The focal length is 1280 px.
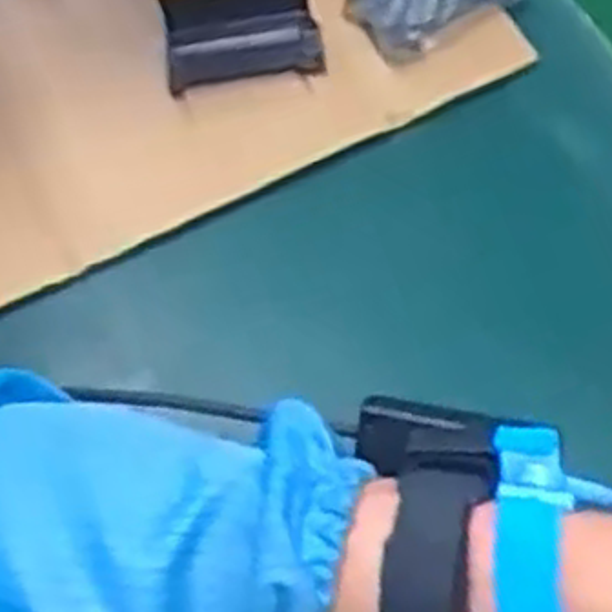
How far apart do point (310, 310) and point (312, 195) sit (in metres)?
0.05

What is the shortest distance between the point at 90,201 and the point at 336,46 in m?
0.13

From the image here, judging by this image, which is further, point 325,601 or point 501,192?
point 501,192

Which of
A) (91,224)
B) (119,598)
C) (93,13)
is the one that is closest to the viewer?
(119,598)

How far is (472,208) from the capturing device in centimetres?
55.5

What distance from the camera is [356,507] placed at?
0.40 metres

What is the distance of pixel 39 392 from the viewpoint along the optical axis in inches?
17.75

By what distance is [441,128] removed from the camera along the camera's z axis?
0.57 m

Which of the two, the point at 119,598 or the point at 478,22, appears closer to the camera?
the point at 119,598

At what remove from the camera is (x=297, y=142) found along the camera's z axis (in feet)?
1.83

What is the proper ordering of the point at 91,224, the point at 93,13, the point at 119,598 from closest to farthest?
the point at 119,598
the point at 91,224
the point at 93,13

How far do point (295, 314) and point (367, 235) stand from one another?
46mm

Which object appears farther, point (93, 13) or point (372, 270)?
point (93, 13)

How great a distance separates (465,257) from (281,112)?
0.10 meters

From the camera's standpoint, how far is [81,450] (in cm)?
42.6

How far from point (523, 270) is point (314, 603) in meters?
0.21

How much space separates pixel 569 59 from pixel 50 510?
1.047 feet

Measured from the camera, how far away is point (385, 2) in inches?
22.41

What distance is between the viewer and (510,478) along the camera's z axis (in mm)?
405

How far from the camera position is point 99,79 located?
591 millimetres

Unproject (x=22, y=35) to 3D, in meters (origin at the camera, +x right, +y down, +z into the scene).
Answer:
(-0.133, -0.127, 0.599)

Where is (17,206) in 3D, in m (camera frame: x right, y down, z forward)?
(-0.121, -0.042, 0.542)

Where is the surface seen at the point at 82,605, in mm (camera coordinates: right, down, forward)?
(-65, 87, 386)
